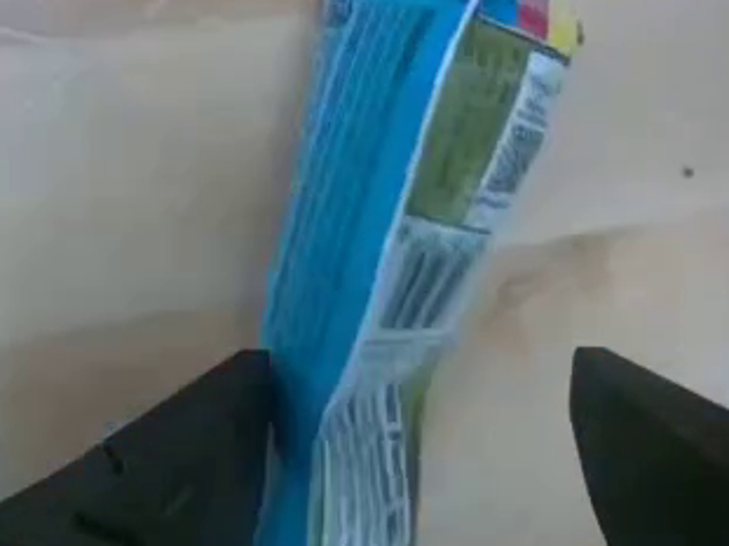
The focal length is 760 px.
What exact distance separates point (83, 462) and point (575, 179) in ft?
0.32

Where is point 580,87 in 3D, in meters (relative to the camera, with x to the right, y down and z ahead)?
(0.038, -0.033, 0.133)

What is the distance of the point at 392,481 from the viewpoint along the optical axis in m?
0.11

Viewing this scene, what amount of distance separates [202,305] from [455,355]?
0.05m

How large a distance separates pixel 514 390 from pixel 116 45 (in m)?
0.09

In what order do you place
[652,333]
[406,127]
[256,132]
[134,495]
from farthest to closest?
[652,333] > [256,132] > [406,127] > [134,495]

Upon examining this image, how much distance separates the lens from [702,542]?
76 millimetres

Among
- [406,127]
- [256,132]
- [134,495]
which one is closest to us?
[134,495]

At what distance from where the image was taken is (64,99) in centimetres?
11.4

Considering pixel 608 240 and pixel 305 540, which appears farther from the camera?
pixel 608 240

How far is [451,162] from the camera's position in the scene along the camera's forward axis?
109 millimetres

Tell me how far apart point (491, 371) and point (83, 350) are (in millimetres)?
72

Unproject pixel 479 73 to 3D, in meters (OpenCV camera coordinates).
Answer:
(0.016, -0.028, 0.107)

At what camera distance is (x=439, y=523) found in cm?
14.8

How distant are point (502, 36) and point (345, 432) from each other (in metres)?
0.06

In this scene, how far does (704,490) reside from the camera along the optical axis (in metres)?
0.07

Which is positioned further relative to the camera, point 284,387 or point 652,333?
point 652,333

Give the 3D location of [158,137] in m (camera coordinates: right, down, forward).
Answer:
(-0.033, -0.022, 0.119)

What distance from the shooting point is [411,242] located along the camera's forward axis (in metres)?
0.11

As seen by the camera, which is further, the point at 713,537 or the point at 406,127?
the point at 406,127

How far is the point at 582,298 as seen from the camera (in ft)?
0.47

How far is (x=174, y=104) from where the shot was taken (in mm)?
118

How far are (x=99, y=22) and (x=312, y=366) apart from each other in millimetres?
61
